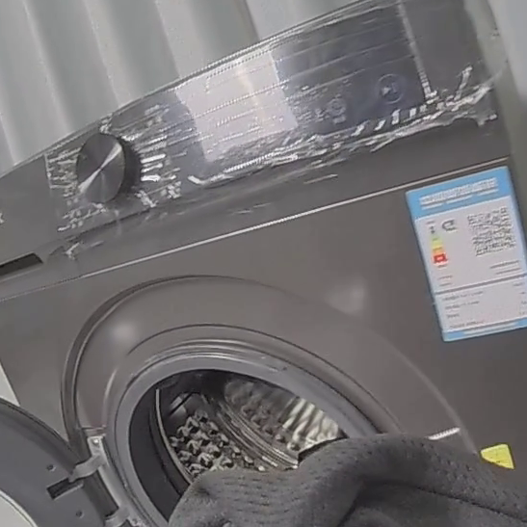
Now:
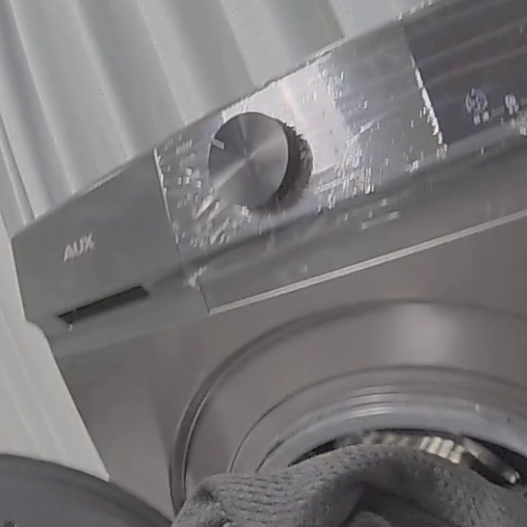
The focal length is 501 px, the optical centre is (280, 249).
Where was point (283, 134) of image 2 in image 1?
[122, 151]
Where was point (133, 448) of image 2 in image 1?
[35, 381]
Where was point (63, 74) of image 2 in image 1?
[7, 46]
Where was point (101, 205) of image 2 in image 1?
[9, 190]
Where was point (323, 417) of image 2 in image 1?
[163, 359]
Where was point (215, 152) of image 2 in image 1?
[80, 160]
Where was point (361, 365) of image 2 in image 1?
[186, 322]
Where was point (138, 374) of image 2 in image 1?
[36, 321]
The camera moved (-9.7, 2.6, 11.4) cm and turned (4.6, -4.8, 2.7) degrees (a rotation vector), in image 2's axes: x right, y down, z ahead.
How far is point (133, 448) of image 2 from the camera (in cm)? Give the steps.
In image 1: (35, 381)
Lens distortion: too large to triangulate
Estimated depth: about 44.4 cm
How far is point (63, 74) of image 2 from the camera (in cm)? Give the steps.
In image 1: (7, 46)
Lens distortion: too large to triangulate
Estimated depth: about 108.2 cm
